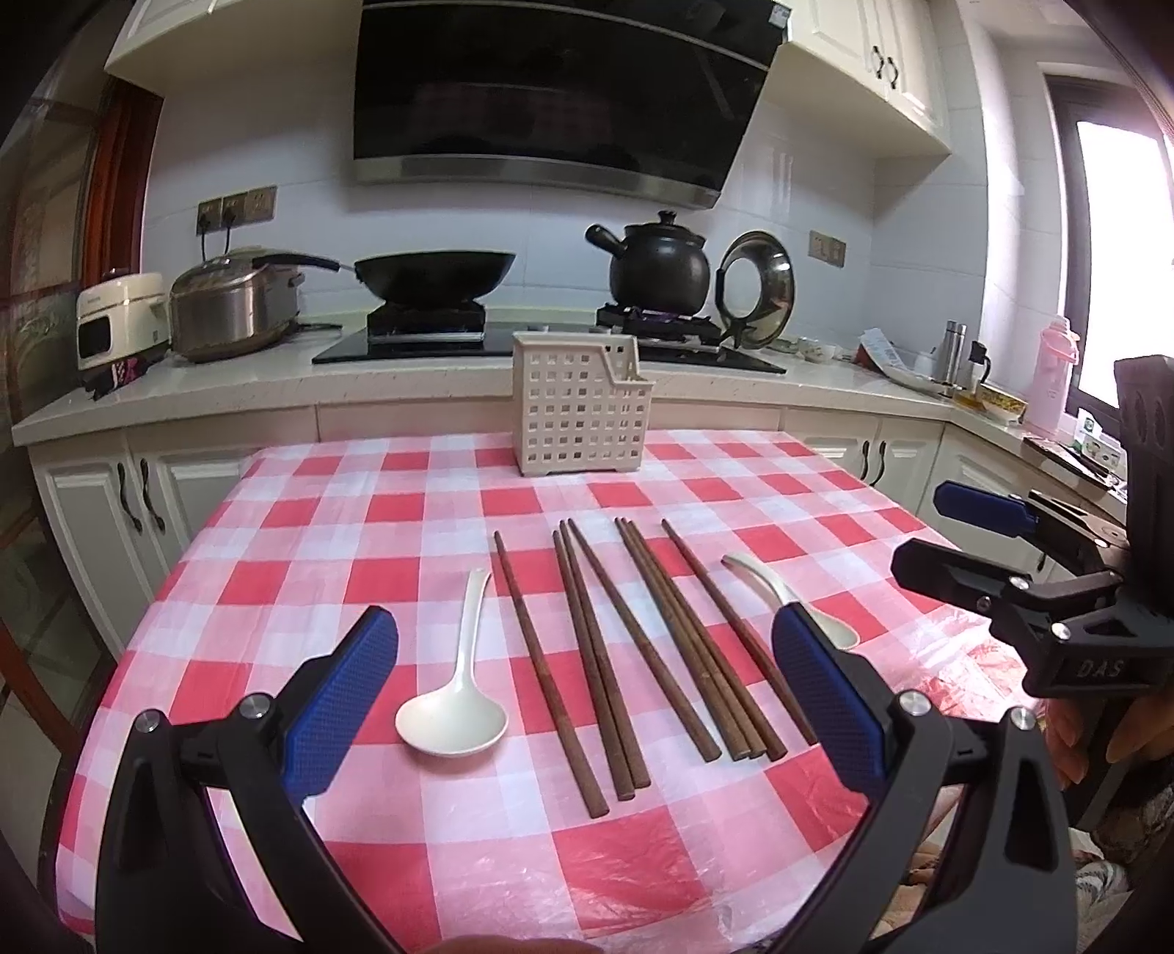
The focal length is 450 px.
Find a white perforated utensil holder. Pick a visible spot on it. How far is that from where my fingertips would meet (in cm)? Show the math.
Where the fingertips would meet: at (584, 601), depth ≈ 13.1 cm
White perforated utensil holder: at (580, 392), depth ≈ 47.1 cm
Ahead = object depth - fingertip depth = 47.1 - 13.1 = 34.0 cm
Right of the fingertips ≈ -0.4 cm
Down from the fingertips ≈ -13.1 cm
Straight-line distance = sqrt(ahead^2 + right^2 + down^2) = sqrt(34.0^2 + (-0.4)^2 + (-13.1)^2) = 36.4 cm
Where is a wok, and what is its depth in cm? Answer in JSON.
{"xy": [417, 279], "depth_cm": 66.5}
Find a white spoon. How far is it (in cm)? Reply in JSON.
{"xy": [454, 720], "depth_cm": 20.0}
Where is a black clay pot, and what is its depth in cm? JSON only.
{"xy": [658, 263], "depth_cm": 78.7}
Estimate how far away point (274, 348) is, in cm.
71.5
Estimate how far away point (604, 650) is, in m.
0.27
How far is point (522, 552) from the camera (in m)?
0.36
